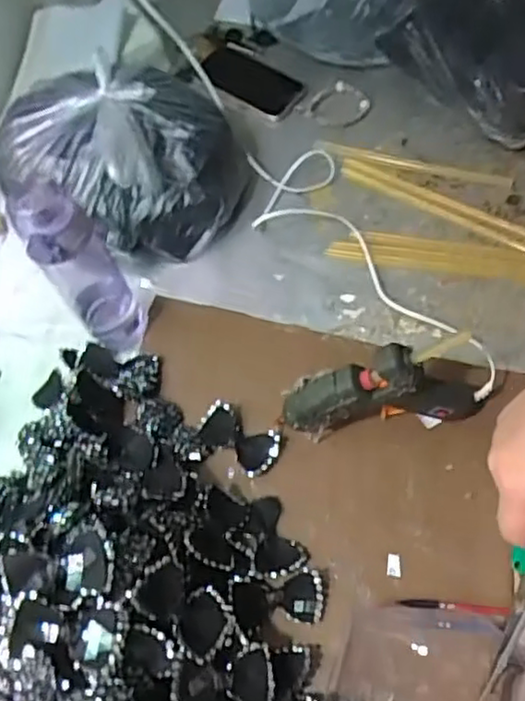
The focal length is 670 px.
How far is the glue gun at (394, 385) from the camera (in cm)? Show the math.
Opposite edges: (280, 423), (483, 399)
Actual size: about 21.0 cm
Apparent size = sqrt((483 - 280)^2 + (423 - 399)^2) = 204 px
Depth = focal length * actual size / apparent size = 670 * 21.0 / 204 = 69.0 cm
